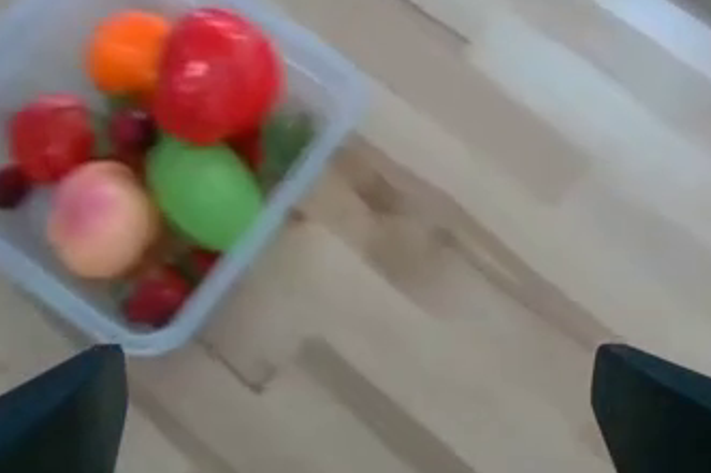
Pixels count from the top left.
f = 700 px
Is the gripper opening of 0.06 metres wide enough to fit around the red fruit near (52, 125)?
yep
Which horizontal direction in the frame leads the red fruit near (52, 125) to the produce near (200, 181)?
right
